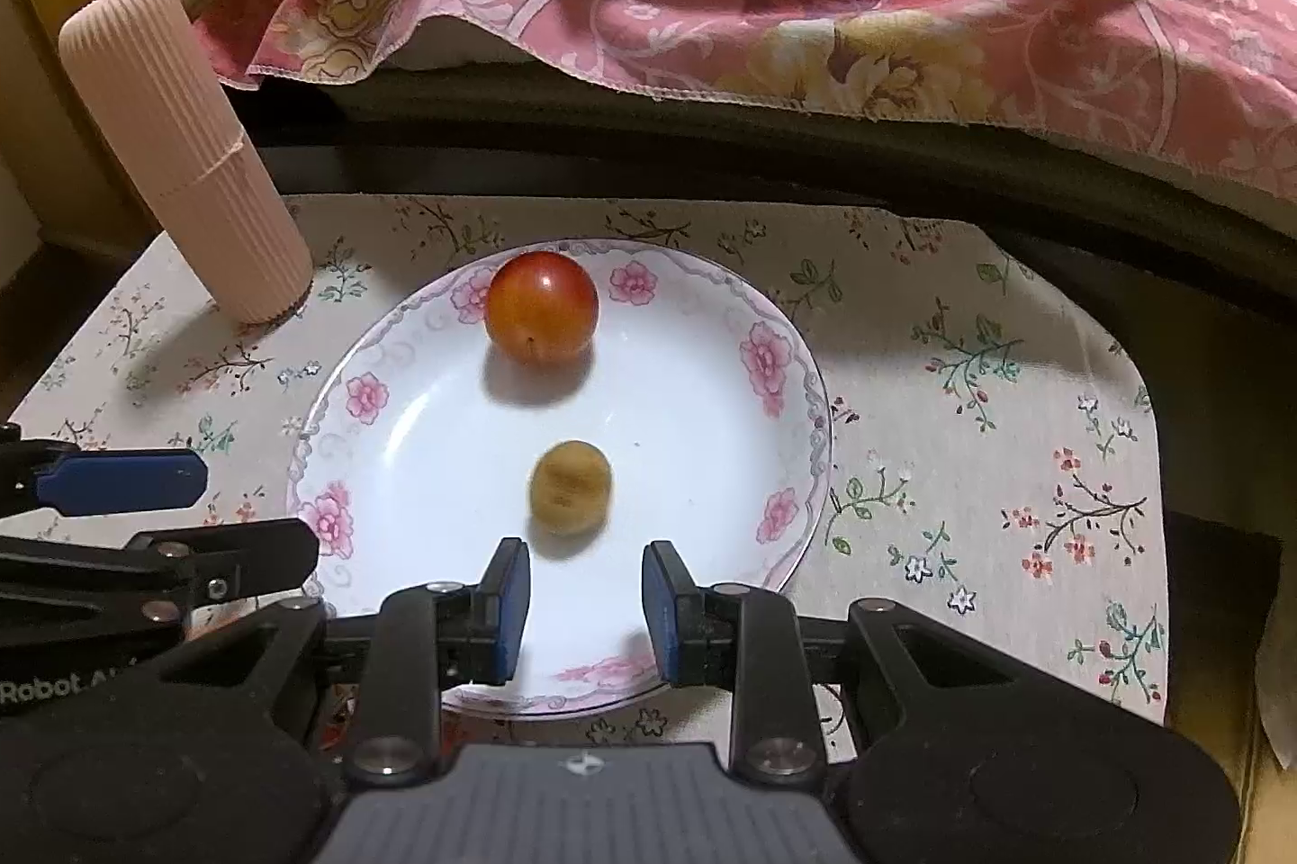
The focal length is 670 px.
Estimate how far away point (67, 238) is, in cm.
77.1
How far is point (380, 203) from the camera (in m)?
0.341
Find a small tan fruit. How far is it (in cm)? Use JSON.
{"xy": [571, 488], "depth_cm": 20.6}
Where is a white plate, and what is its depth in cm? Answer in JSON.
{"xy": [668, 407], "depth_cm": 24.1}
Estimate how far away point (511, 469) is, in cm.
24.0
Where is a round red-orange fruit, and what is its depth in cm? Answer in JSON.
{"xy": [544, 310], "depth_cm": 22.8}
